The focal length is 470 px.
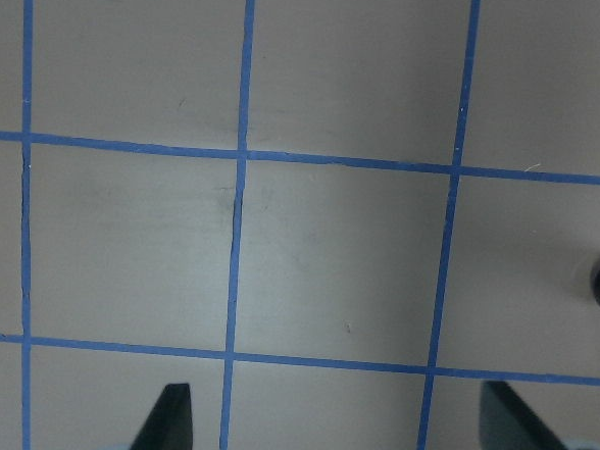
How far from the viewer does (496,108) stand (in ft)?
1.713

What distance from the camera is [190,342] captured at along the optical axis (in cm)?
56.0

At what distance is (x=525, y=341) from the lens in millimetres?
561

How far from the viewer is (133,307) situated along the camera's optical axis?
55.4cm

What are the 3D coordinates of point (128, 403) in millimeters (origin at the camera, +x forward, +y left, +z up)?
(571, 208, -216)

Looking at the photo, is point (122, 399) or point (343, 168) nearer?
point (343, 168)

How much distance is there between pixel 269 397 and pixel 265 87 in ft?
1.192

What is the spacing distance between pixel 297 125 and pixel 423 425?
0.390 meters

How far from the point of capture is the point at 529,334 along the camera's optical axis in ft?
1.836

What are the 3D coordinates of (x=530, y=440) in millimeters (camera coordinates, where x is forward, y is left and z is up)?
(114, -55, -52)

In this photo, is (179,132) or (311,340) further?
(311,340)

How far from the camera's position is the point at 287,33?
20.08 inches

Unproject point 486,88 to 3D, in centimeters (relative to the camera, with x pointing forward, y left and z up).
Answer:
(51.9, -20.5, 15.1)

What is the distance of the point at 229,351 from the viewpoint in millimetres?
562

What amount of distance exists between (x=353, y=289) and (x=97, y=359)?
316mm

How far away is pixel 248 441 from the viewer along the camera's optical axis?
0.578 m

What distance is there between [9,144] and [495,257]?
22.32 inches

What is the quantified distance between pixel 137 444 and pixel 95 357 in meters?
0.506

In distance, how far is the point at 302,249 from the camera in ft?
1.786

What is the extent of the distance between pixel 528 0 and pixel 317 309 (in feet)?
1.350
